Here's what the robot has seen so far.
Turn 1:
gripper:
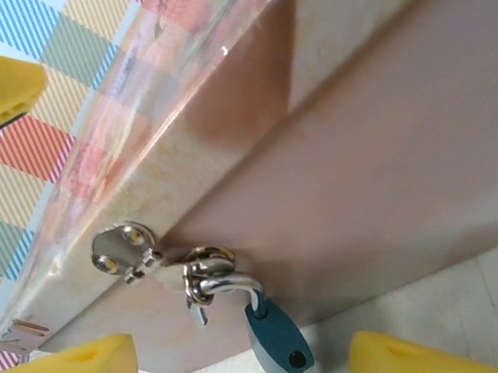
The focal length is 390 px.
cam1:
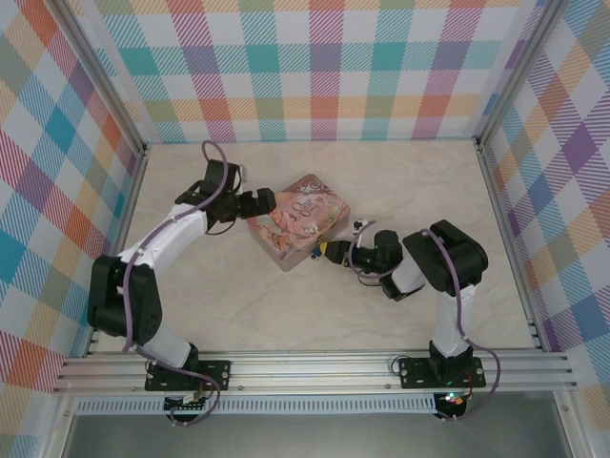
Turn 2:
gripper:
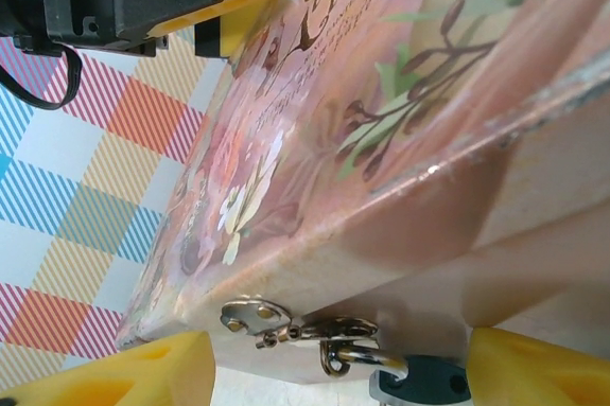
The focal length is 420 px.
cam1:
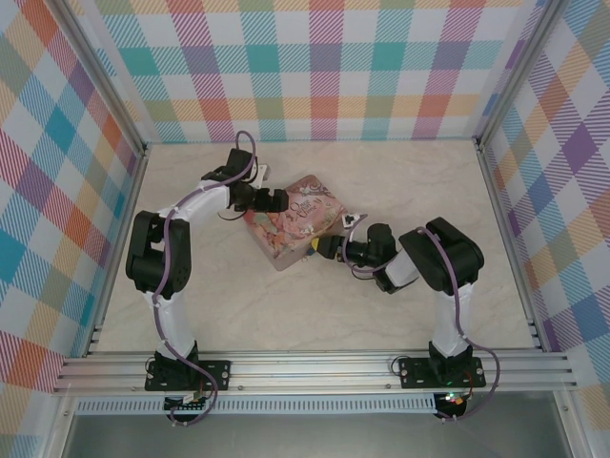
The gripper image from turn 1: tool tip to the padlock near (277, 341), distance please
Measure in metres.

0.02 m.

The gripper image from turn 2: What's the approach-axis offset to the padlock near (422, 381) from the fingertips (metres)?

0.01 m.

